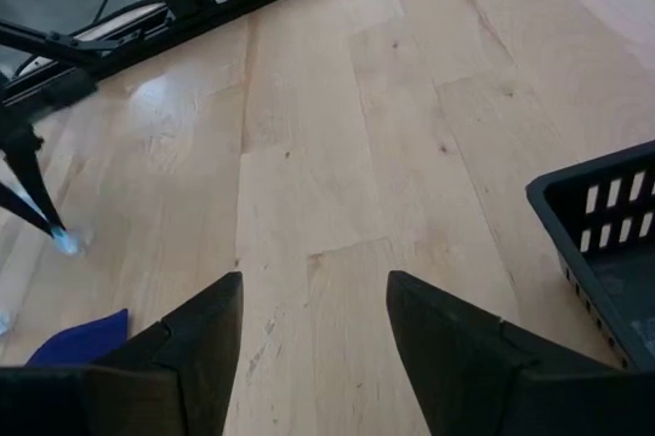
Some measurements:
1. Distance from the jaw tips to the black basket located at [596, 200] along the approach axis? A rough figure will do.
Around 4 cm forward.
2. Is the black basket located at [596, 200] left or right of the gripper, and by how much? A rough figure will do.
Close to 10 cm right.
